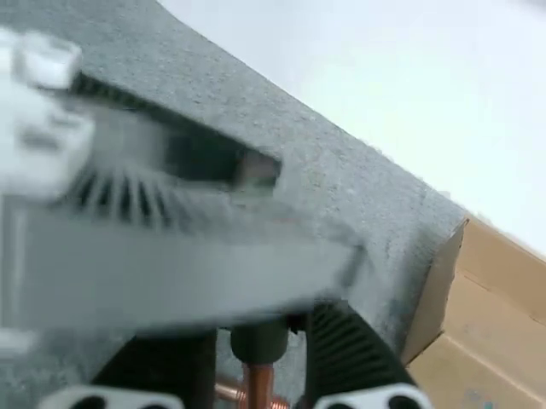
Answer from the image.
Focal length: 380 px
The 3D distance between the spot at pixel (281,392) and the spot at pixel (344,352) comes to 14.0 cm.
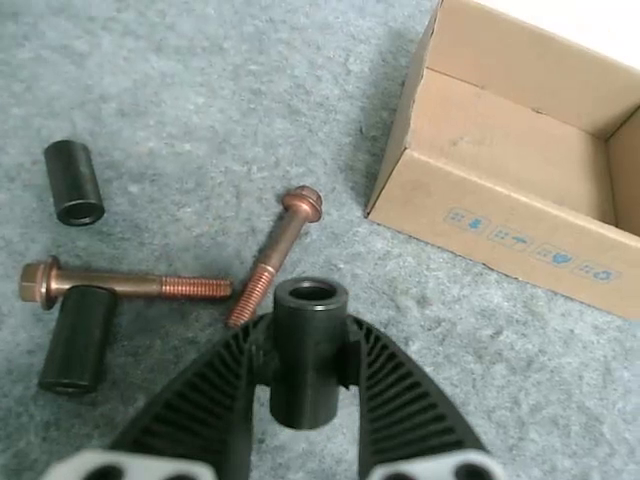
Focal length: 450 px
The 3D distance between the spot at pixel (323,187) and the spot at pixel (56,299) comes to 12.7 cm.
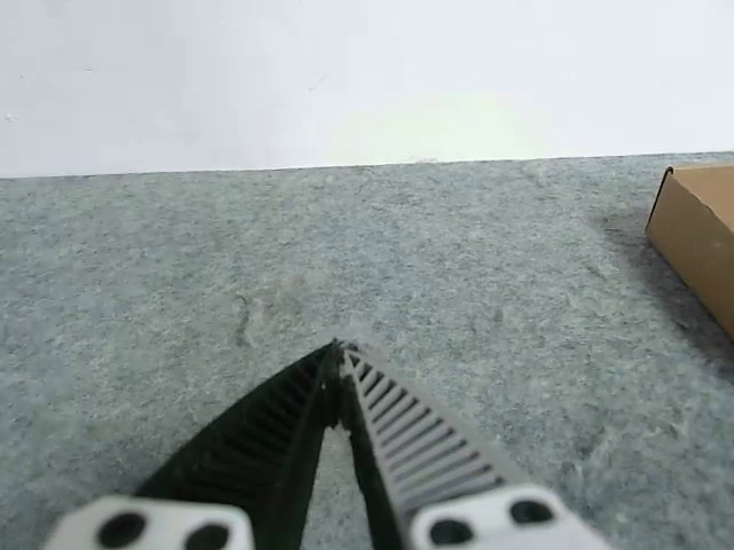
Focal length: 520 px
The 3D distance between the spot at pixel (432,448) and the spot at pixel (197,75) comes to 40.1 cm.
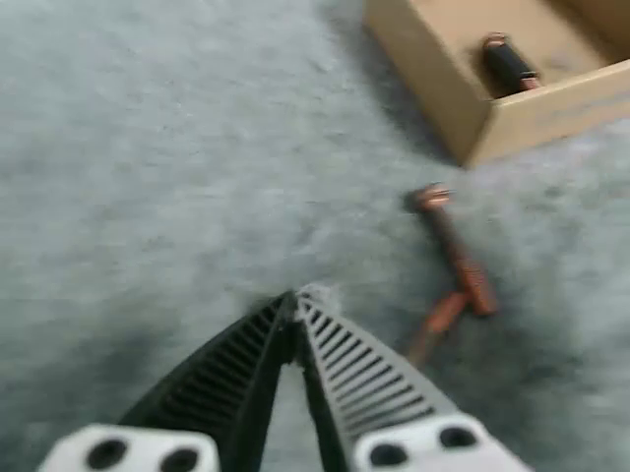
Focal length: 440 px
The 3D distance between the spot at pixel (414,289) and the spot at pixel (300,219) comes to 7.3 cm.
